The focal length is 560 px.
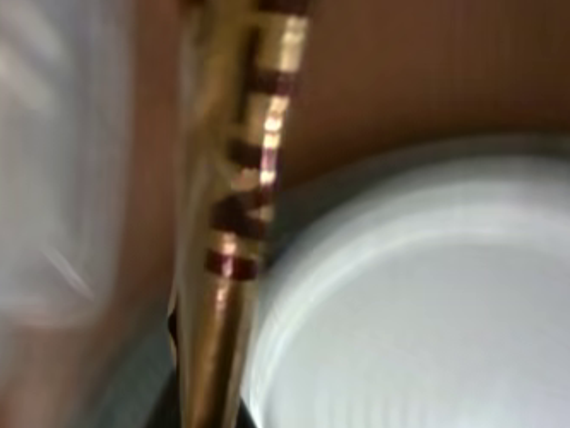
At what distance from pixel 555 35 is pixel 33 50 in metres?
0.201

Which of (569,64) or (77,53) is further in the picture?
(569,64)

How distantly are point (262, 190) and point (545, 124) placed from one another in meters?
0.111

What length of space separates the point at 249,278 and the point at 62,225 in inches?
3.05

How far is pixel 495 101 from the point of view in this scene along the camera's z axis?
22.6cm

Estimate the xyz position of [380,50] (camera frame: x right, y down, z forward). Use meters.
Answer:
(0.036, -0.063, 0.221)

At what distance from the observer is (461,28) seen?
22.2cm

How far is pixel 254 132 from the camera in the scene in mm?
221

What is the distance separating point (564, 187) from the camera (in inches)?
8.61

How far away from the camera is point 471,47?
22.3cm

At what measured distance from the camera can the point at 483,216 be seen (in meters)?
0.220

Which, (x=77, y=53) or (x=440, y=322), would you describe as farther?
(x=440, y=322)

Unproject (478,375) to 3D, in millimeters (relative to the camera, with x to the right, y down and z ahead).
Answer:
(75, 64, 235)

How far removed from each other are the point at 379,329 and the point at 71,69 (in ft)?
0.521

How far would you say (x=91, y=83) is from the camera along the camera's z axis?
20.9 centimetres

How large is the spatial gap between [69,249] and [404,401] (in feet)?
0.488

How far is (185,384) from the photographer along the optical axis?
8.4 cm

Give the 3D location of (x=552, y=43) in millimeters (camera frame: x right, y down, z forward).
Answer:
(100, -65, 225)

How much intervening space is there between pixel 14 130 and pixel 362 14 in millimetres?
144

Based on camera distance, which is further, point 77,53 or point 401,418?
point 401,418

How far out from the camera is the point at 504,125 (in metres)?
0.227
